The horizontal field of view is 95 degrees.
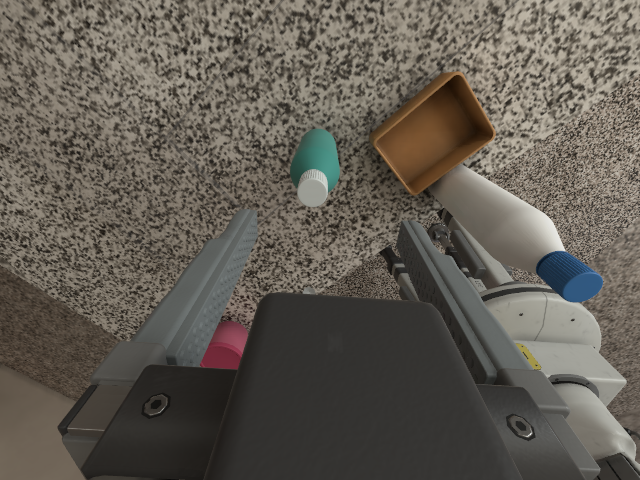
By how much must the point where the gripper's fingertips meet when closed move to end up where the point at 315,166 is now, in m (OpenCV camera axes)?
(-0.009, -0.067, 0.124)

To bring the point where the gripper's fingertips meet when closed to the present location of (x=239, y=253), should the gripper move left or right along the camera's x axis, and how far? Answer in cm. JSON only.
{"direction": "left", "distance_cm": 4.1}

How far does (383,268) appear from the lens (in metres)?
1.510

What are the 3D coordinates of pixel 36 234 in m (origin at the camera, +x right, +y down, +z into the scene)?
(-0.541, -0.010, 0.559)

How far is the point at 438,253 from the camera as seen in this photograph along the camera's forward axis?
0.432ft

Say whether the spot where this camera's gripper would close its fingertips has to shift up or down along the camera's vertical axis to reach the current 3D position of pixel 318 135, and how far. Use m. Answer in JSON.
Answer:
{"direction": "up", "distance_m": 0.130}

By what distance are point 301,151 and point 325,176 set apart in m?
0.049

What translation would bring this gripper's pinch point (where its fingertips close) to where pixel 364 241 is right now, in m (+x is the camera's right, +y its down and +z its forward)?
(0.079, 0.010, 0.385)

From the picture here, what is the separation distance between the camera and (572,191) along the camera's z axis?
130.1cm

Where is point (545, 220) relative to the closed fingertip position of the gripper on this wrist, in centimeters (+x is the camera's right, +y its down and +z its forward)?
(21.1, -1.2, 11.2)

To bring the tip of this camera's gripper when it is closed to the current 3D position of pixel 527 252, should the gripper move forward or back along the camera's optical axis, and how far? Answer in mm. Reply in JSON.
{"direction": "forward", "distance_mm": 100}

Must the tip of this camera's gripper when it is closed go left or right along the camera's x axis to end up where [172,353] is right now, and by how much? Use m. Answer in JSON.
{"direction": "left", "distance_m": 0.043}

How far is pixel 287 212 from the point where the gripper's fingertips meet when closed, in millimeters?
368

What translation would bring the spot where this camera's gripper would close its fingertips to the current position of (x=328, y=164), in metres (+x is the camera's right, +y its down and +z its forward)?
(0.004, -0.072, 0.135)

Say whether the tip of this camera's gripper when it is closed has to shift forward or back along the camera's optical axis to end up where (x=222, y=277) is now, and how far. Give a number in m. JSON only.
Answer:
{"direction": "back", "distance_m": 0.059}

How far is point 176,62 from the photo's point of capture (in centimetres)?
42.2

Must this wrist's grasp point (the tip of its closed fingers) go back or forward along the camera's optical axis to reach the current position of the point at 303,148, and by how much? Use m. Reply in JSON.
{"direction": "forward", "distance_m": 0.152}

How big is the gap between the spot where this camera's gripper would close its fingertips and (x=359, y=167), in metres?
0.345

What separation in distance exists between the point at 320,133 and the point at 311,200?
0.564 feet

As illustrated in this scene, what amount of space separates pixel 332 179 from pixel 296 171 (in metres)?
0.039
